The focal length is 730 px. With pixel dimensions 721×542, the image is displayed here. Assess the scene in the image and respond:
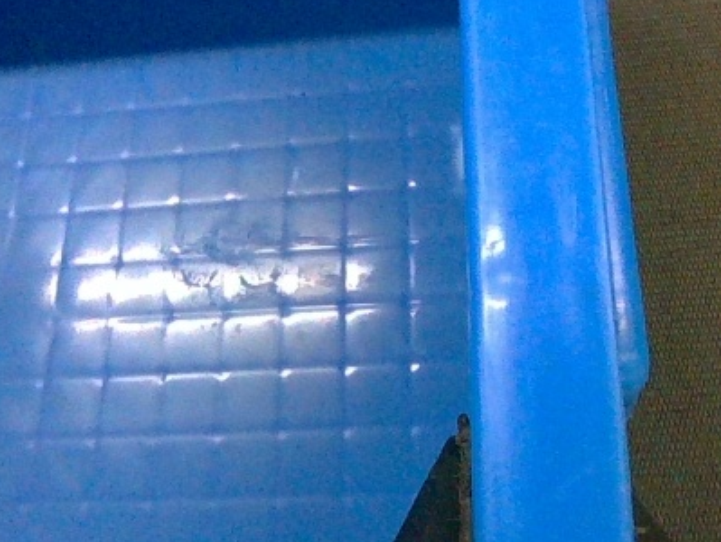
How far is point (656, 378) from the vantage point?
0.727 feet

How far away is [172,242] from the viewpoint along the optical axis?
266 mm

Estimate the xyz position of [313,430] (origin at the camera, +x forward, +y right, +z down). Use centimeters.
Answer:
(23.4, -1.5, 5.1)

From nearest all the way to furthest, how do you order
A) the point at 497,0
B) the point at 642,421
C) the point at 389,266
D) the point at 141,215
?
1. the point at 497,0
2. the point at 642,421
3. the point at 389,266
4. the point at 141,215

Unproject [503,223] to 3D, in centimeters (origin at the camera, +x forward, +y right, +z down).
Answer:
(7.5, 1.5, -0.5)

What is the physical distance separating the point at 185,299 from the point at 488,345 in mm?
199

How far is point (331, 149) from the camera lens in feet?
0.862

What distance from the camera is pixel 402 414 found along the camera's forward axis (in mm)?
227

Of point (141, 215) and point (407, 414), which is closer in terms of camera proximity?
point (407, 414)

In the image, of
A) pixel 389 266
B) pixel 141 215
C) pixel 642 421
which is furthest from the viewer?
pixel 141 215

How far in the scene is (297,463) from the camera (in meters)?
0.232

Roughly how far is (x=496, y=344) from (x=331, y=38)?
0.228 metres

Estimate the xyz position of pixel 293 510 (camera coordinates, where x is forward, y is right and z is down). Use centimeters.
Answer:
(22.8, -2.1, 7.5)

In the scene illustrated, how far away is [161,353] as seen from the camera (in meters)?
0.253

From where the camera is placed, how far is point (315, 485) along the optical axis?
0.228 meters

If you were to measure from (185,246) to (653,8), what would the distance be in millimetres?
197

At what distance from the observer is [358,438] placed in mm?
229

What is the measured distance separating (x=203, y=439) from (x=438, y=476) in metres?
0.178

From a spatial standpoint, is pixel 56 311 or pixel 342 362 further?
pixel 56 311

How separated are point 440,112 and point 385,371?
0.092m

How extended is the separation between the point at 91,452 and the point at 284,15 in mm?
174

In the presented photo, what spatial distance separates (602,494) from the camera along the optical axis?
0.068m

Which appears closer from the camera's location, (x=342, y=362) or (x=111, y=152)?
(x=342, y=362)
